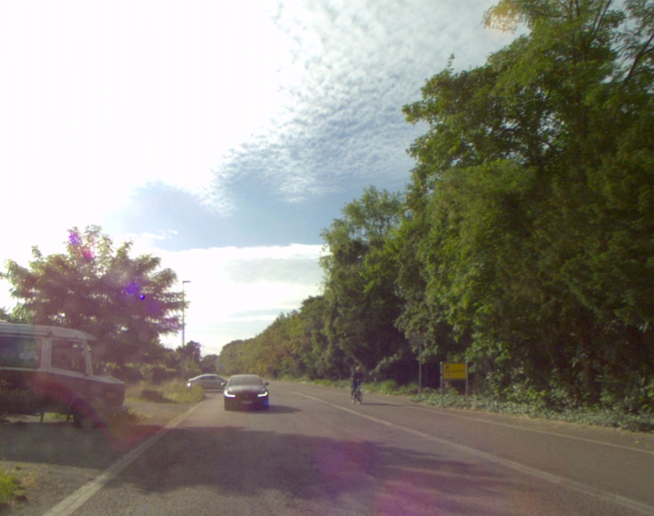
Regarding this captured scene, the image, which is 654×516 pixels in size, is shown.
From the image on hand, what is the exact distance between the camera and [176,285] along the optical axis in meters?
16.1

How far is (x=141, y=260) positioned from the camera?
15.1 metres

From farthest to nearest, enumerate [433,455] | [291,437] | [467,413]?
[467,413]
[291,437]
[433,455]

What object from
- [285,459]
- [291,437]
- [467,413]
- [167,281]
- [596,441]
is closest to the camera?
[285,459]

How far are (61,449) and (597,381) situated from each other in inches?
542

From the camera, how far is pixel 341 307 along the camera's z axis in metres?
46.5

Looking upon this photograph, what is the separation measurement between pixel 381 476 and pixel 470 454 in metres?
2.55

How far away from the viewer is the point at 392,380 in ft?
117

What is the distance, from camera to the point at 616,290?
1217cm

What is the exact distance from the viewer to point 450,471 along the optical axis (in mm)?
8194

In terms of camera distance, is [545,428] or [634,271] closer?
[634,271]

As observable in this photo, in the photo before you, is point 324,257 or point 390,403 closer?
point 390,403

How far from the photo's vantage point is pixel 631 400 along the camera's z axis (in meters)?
13.4

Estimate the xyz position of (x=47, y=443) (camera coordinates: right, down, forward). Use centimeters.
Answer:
(-606, 386, 996)

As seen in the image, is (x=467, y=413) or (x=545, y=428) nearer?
(x=545, y=428)

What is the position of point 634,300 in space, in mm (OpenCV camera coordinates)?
(5051, 834, 9944)

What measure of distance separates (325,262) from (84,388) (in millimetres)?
47409

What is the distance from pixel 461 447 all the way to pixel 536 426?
16.0 feet

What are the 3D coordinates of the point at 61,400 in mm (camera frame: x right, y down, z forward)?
(-6789, 3474, 11985)

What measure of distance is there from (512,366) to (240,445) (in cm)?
1260

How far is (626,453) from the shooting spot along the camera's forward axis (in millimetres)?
10181

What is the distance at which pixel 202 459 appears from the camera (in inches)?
365

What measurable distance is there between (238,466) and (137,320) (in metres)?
7.06
